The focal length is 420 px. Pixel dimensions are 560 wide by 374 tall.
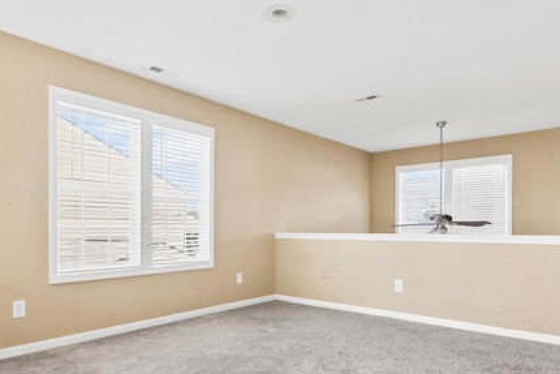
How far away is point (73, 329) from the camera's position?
130 inches

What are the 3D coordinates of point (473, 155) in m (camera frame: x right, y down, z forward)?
(3.01, -0.48, 6.97)

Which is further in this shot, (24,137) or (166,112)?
(166,112)

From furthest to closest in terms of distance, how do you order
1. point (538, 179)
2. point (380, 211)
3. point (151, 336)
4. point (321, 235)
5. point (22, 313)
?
point (380, 211)
point (538, 179)
point (321, 235)
point (151, 336)
point (22, 313)

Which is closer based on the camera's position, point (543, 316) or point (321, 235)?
point (543, 316)

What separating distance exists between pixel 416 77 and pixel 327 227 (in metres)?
3.05

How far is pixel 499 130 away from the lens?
21.1 ft

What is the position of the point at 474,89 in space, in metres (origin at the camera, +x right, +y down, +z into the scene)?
(1.97, -0.99, 4.57)

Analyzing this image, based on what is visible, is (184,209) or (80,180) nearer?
(80,180)

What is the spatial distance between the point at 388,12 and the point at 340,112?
245 centimetres

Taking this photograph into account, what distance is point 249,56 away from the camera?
11.9 ft

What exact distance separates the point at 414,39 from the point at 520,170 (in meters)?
4.13

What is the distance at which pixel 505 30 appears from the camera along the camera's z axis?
10.7ft

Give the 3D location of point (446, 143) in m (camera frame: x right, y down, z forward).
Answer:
(2.69, -0.69, 7.23)

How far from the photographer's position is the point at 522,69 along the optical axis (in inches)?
159

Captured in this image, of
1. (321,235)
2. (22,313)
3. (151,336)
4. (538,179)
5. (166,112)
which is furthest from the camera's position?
(538,179)

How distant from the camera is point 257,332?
12.5 feet

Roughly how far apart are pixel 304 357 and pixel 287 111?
3102mm

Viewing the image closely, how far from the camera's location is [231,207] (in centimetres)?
493

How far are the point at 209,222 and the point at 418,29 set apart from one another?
275 centimetres

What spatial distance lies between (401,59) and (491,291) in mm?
2271

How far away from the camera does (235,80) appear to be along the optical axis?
417 cm

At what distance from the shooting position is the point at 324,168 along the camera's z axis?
22.0 ft
